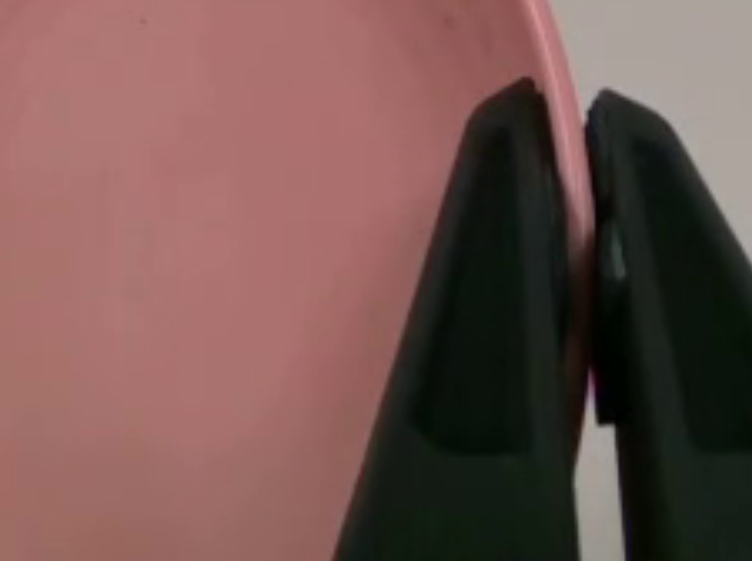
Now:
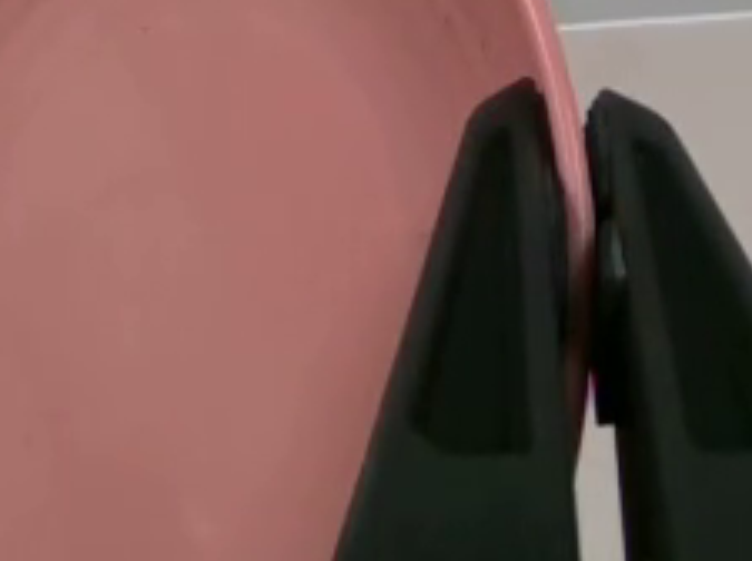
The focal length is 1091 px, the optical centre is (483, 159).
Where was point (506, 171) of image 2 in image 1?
on the gripper
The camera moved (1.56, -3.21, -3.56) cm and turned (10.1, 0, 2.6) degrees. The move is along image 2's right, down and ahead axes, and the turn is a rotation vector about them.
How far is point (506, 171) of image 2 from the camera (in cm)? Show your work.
Match in image 1: it moves with the camera, so can't triangulate
Depth ≈ 10.7 cm
